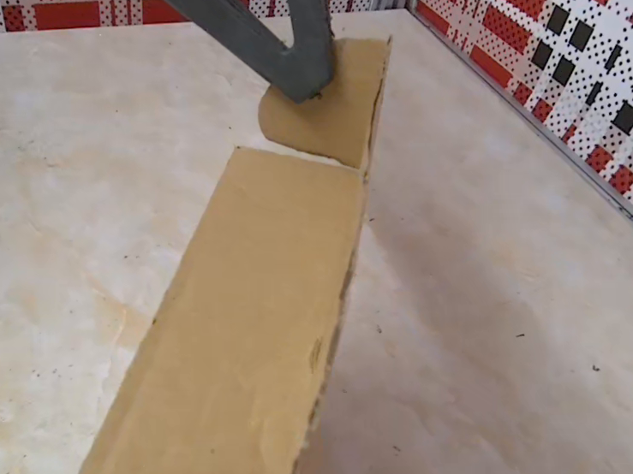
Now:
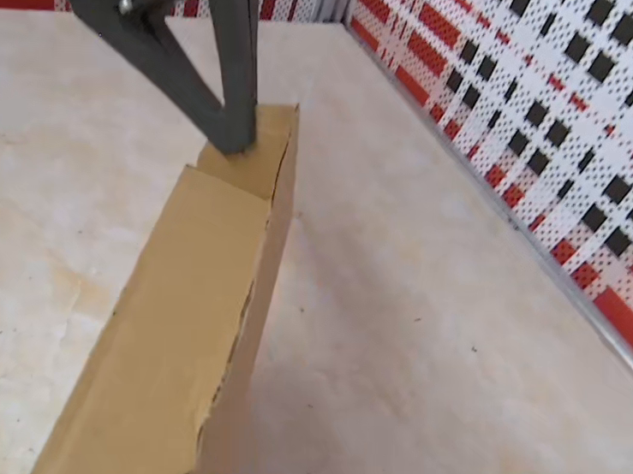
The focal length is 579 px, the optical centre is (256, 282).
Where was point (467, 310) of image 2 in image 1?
[582, 319]
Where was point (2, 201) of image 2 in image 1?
[41, 229]
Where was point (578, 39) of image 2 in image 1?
out of view
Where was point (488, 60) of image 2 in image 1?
[583, 26]
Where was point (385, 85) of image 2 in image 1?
[459, 69]
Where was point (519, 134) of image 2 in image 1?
[627, 108]
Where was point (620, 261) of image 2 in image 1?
out of view
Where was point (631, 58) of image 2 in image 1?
out of view
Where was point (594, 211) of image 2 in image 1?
out of view
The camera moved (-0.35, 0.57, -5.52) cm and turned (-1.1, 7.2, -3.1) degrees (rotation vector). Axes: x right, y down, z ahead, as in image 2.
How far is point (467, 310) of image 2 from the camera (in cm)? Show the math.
Same point in image 1: (582, 319)
Lens distortion: small
Without the rotation = (582, 319) rotated by (1.1, -7.2, 3.1) degrees = (490, 321)
Shift in x = 490 - 467 = 23 px
Pixels from centre = 490 - 256 = 234 px
Depth = (focal length * move right - pixels from centre * move ahead) / shift = (579 * (-0.35) - 234 * (-5.52)) / 23 = (-202.65 - (-1291.68)) / 23 = 1089.03 / 23 = 47.3 cm
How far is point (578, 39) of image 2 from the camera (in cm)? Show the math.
Same point in image 1: out of view, so can't triangulate
Depth by eye: about 53.5 cm
